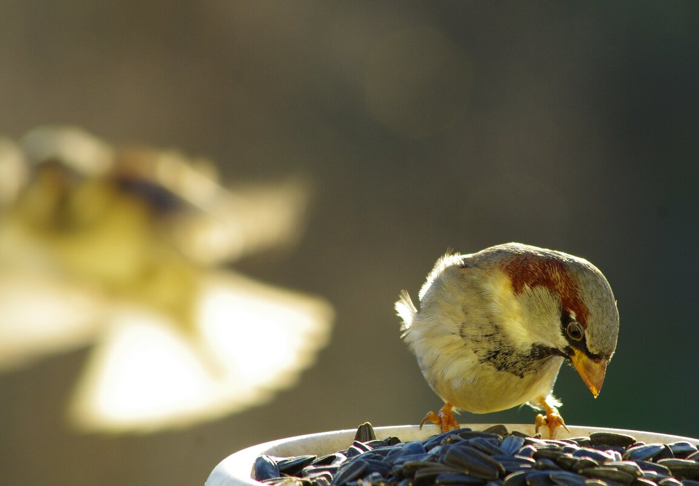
Operator: What's the distance to the sparrow @ (510, 329) from the camera position? Roughly is fine.
Robot: 32 centimetres
Operator: Work out how far the sunflower seed @ (611, 439) is from the camera's viewpoint. Roughly is fine.
Robot: 27 centimetres
Operator: Depth of the spot at (87, 24) minus depth of the spot at (520, 359)? Roughly is fine.
Robot: 12 centimetres
Operator: Quick one: depth of the spot at (585, 306)? Roughly is fine.
Robot: 29 centimetres
Operator: What is the distance between the camera and the spot at (69, 27)? Roughly is fine.
Robot: 44 centimetres
